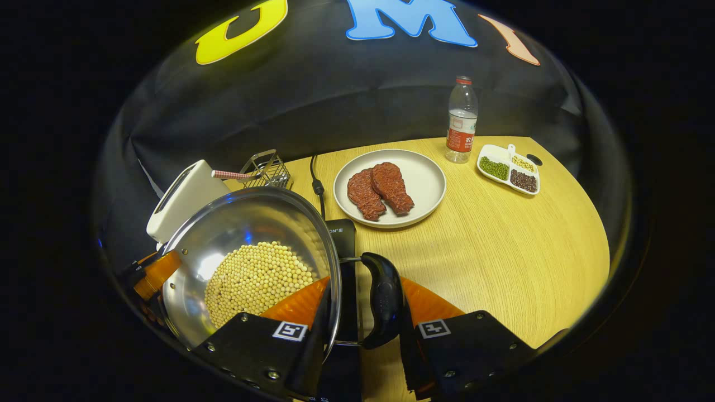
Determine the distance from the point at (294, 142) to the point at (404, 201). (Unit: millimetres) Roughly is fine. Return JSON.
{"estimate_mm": 363}
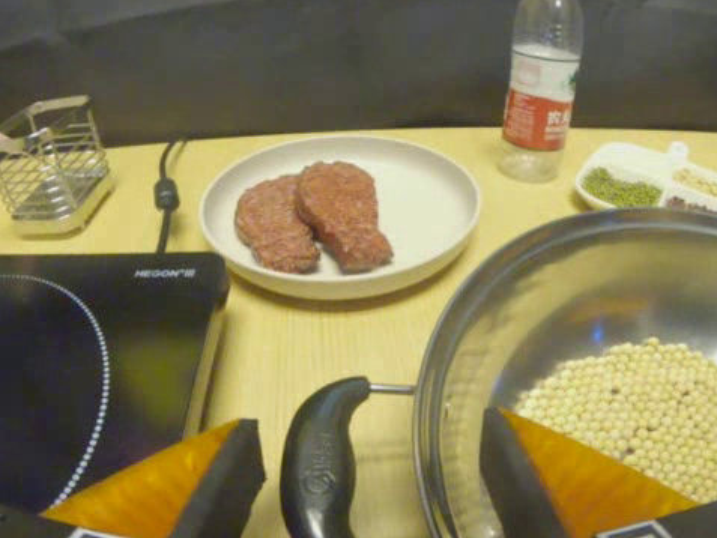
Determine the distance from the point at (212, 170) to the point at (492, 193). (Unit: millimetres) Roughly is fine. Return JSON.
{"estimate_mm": 282}
